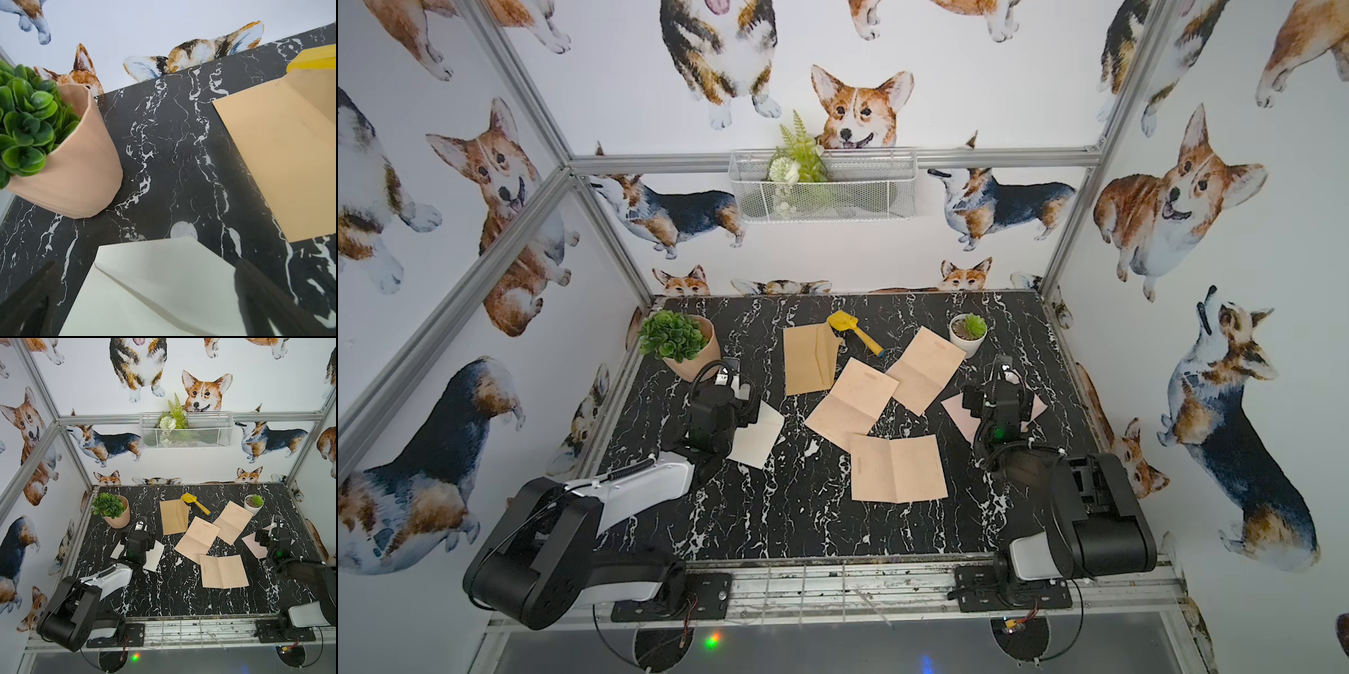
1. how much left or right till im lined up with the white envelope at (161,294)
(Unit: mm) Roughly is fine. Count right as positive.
+12
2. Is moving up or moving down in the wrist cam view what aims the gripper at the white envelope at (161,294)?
down
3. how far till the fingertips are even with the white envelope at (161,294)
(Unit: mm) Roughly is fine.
44
